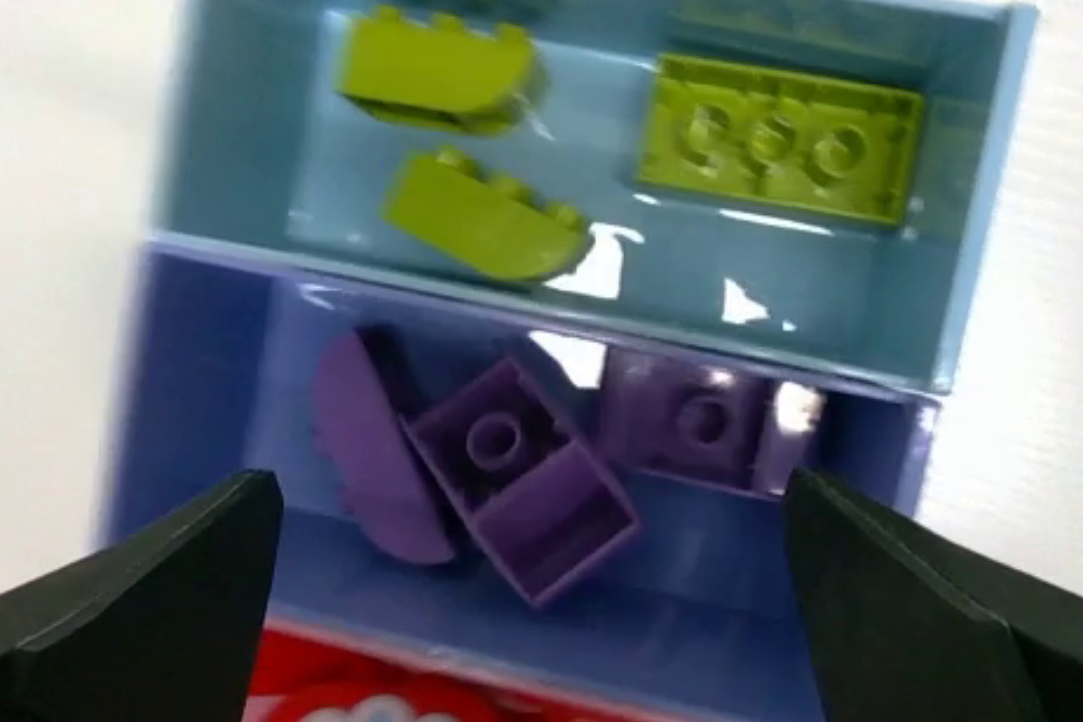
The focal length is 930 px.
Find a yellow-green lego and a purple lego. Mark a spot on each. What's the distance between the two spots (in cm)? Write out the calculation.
Yellow-green lego: pixel (486, 219), depth ≈ 22.3 cm
Purple lego: pixel (542, 505), depth ≈ 22.0 cm
Offset across the image ≈ 7.0 cm
Depth offset = 22.3 - 22.0 = 0.3 cm
Straight-line distance = √(offset across the image² + depth offset²) = √(7.0² + 0.3²) = 7.0 cm
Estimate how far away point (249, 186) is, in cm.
23.0
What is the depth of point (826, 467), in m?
0.23
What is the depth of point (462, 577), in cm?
23.4
